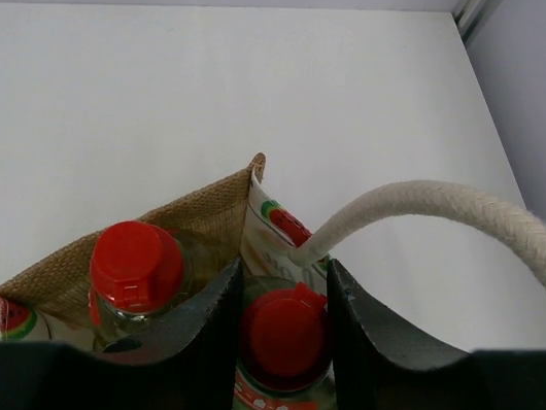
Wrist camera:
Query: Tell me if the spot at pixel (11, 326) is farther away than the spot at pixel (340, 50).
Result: No.
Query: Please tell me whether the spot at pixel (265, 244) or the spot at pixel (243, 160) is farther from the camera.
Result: The spot at pixel (243, 160).
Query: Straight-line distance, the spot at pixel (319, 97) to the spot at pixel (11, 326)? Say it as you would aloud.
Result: Thirty-four centimetres.
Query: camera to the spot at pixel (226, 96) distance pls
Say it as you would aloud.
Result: Forty-one centimetres.
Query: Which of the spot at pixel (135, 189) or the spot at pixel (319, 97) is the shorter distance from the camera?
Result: The spot at pixel (135, 189).
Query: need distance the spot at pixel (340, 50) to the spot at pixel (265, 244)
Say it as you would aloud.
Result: Thirty-two centimetres.
